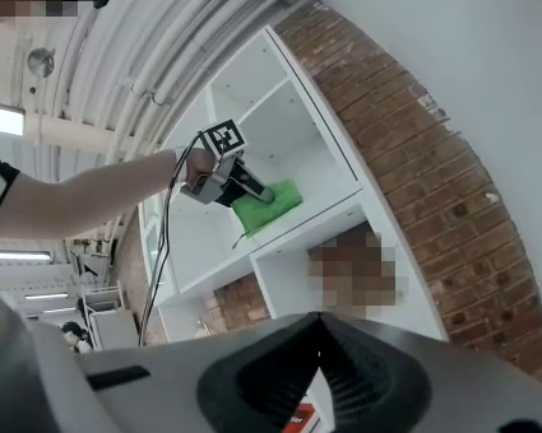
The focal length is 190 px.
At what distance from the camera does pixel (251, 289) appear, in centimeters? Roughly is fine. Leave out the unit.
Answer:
88
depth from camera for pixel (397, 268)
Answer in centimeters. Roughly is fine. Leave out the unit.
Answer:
24
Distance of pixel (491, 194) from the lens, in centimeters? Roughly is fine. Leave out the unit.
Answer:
31
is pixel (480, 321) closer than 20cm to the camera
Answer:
nope
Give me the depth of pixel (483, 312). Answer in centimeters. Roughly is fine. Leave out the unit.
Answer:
30
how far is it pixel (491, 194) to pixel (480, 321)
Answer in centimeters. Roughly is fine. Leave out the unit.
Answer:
38
